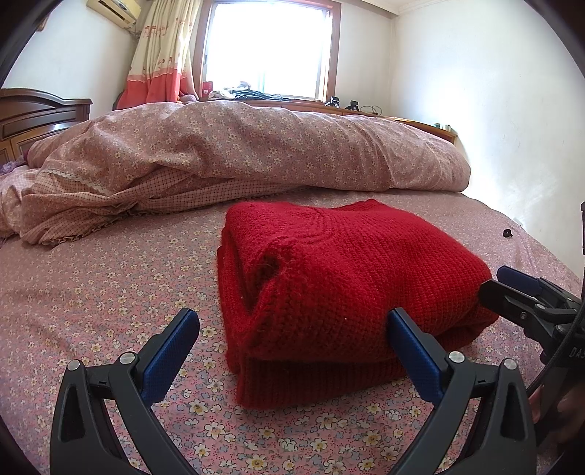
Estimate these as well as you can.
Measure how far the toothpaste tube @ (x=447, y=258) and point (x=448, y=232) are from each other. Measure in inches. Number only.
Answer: Not in view
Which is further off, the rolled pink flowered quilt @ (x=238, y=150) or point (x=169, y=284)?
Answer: rolled pink flowered quilt @ (x=238, y=150)
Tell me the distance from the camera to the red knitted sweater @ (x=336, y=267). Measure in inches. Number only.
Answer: 3.9
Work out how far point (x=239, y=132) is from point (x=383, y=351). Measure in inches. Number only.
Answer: 12.6
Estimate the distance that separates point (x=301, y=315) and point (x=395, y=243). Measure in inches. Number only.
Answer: 3.2
